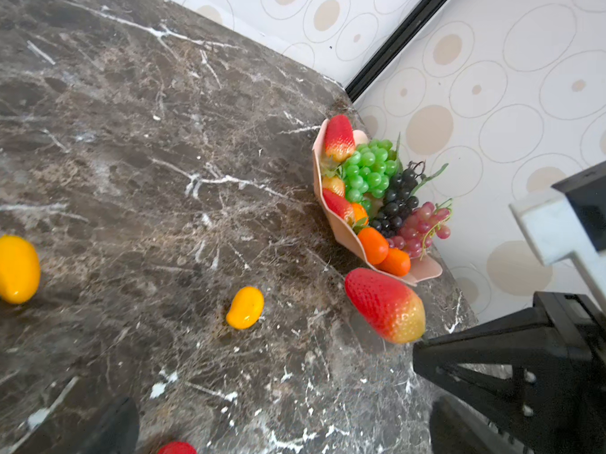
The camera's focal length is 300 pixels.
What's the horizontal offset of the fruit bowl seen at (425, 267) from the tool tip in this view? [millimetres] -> right by 201
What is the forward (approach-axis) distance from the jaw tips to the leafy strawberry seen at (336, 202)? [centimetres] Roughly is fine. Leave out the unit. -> 29
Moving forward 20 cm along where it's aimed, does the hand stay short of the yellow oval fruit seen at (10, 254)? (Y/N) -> N.
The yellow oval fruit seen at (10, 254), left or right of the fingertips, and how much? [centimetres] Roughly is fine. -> left by 15
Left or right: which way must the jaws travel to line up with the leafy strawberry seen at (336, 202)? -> right
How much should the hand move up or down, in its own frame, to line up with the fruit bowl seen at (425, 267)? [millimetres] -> down by 129
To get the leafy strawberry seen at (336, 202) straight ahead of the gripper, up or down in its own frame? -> down
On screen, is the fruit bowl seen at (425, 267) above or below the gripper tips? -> Above.
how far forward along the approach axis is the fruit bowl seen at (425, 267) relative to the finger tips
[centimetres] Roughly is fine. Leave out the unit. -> 29
